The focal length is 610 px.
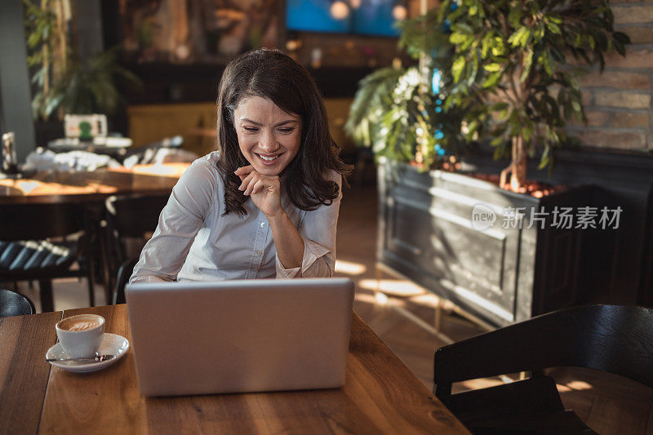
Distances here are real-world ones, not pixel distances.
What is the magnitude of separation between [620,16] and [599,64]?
21 centimetres

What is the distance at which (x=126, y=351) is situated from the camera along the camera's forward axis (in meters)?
1.17

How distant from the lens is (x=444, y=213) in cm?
289

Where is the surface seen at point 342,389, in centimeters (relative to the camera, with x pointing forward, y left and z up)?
(105, -3, -29)

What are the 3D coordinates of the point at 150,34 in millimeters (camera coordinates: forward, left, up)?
(5898, 1689, 1756)

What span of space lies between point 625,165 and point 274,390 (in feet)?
7.00

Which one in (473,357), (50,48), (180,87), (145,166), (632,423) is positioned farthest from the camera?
(180,87)

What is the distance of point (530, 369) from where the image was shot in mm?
1357

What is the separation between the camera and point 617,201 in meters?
2.65

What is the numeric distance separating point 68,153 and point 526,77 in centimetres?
241

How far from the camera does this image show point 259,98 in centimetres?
137

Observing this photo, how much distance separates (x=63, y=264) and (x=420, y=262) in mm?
1674

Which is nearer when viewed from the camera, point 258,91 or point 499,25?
point 258,91

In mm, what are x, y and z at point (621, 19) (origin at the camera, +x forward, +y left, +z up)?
(2553, -1226, 821)

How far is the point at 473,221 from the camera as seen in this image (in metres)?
2.73

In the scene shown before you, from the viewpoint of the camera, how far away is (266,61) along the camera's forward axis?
1415mm

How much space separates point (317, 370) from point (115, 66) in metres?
4.89

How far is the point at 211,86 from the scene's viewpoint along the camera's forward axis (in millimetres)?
6422

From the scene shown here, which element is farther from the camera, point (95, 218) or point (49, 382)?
point (95, 218)

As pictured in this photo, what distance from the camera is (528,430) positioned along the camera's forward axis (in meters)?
1.33

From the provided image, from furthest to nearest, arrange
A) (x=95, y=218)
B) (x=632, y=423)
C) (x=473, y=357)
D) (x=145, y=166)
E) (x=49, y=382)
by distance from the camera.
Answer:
(x=145, y=166), (x=95, y=218), (x=632, y=423), (x=473, y=357), (x=49, y=382)

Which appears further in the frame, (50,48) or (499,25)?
(50,48)

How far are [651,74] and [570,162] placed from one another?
1.60 ft
